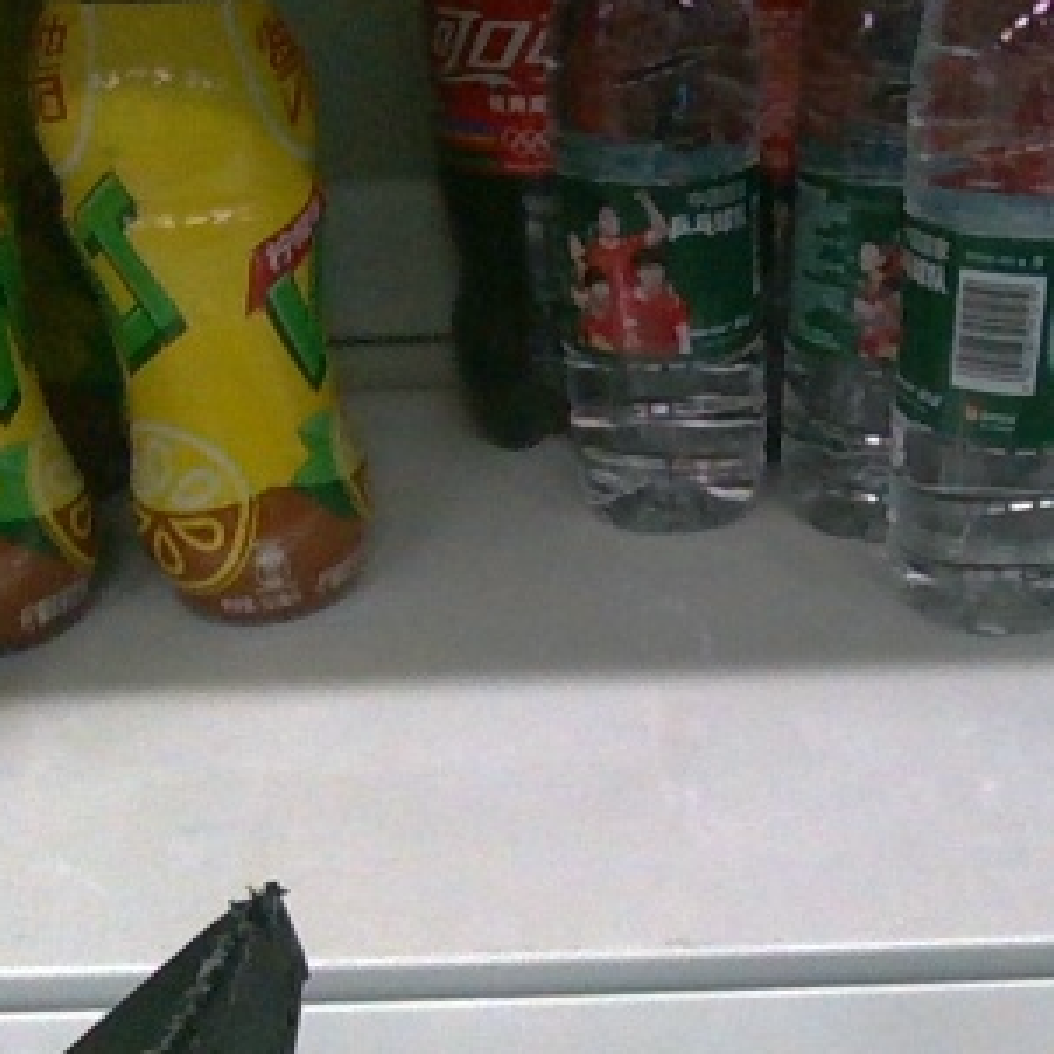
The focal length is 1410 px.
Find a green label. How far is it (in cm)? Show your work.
Position in the image: (1017, 323)
Edges: (1020, 446), (1023, 240)
Span in the image = sqrt((1023 - 1020)^2 + (446 - 240)^2) = 206 px
True span ≈ 5.4 cm
Distance = focal length * true span / span in the image = 1410 * 5.4 / 206 = 37.0 cm
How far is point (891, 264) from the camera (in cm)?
40.2
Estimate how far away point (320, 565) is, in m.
0.41
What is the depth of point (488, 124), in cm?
45.1
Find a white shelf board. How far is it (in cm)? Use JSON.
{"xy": [646, 824], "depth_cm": 33.3}
